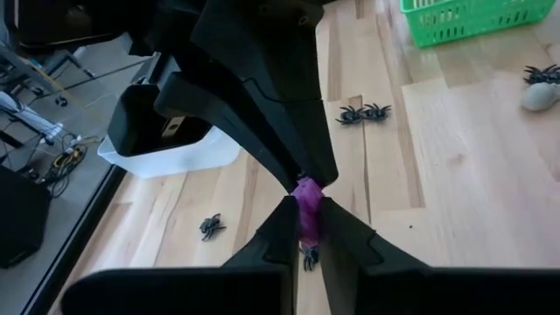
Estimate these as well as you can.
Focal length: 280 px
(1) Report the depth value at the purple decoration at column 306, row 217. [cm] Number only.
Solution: 9.4
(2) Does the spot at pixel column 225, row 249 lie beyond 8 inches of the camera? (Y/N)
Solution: Y
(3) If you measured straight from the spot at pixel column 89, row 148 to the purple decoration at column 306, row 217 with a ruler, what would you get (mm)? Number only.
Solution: 3019
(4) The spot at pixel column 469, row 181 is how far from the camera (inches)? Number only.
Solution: 8.9
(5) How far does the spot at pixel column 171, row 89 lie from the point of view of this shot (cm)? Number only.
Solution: 12.4
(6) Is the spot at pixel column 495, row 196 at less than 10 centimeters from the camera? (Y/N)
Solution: N
